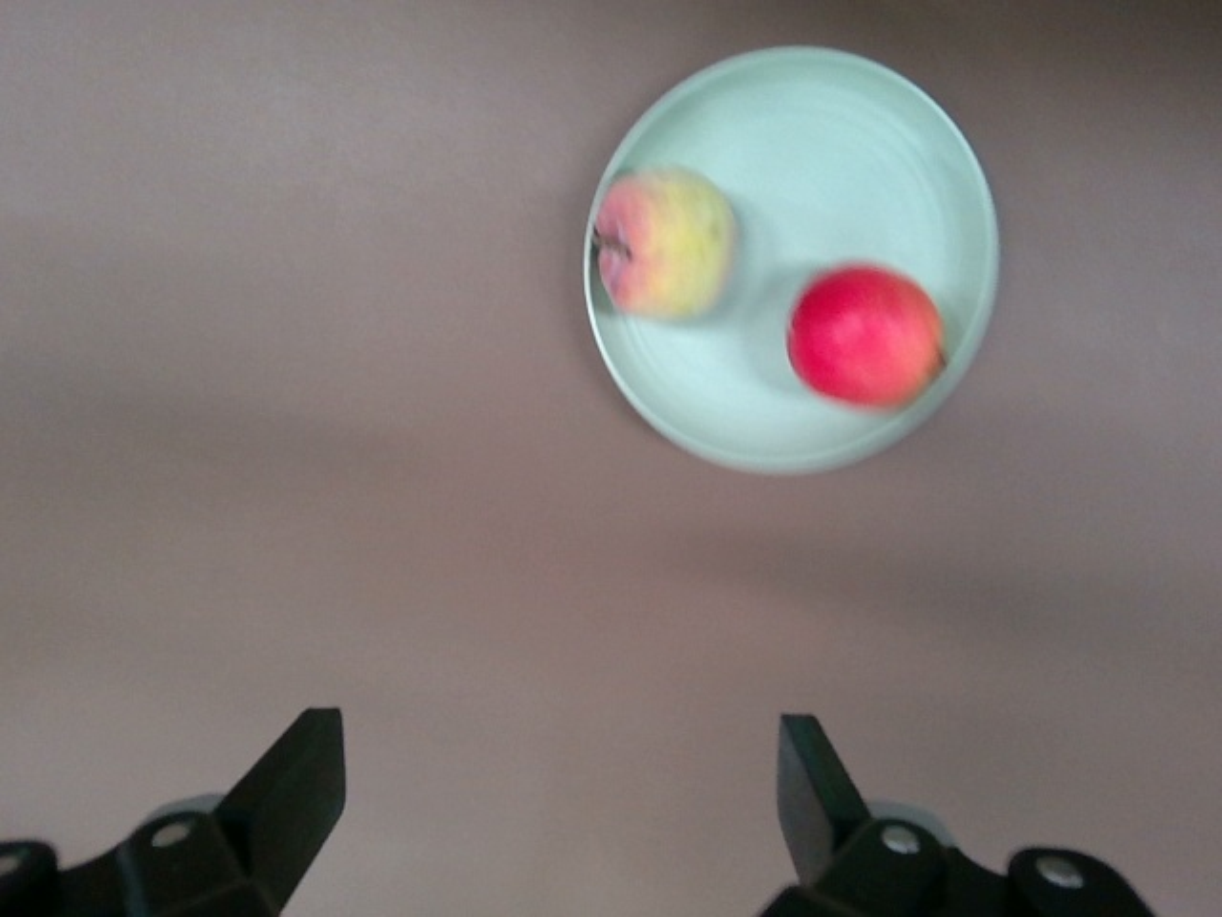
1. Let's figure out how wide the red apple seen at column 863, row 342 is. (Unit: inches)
3.0 inches
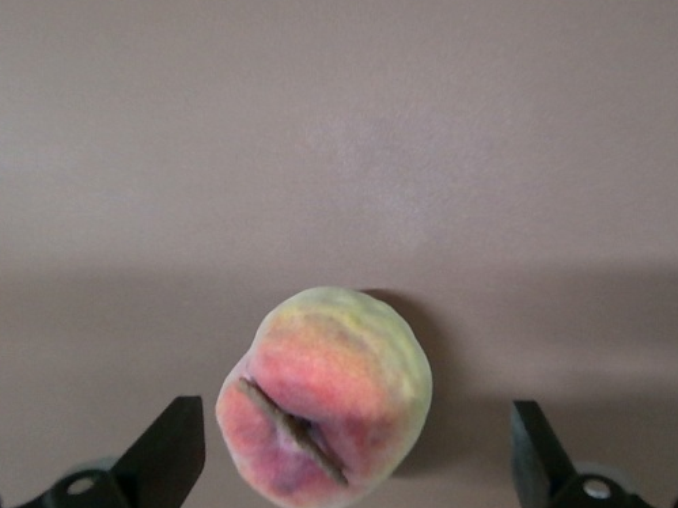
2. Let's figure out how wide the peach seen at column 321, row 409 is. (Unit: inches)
2.6 inches
